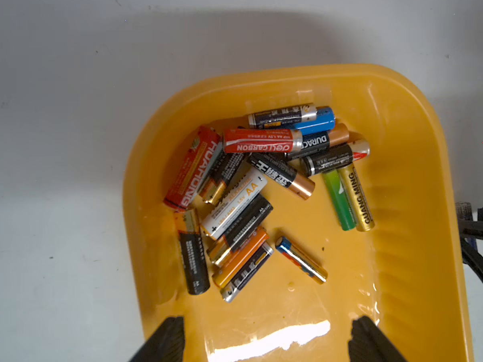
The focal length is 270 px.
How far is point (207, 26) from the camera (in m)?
0.176
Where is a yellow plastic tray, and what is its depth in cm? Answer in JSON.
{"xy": [412, 231], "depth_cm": 17.7}
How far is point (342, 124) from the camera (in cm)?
18.4
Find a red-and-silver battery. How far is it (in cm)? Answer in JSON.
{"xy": [262, 141], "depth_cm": 15.6}
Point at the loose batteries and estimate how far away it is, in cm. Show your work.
Location: (245, 189)
Opposite edges: (206, 234), (261, 172)
Size in the image = √((261 − 206)² + (234 − 172)²) = 83 px
True size ≈ 4.8 cm
Distance = focal length × true size / size in the image = 270 × 4.8 / 83 = 15.6 cm
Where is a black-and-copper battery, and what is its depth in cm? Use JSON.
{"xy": [321, 141], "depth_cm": 17.8}
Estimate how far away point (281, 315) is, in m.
0.189
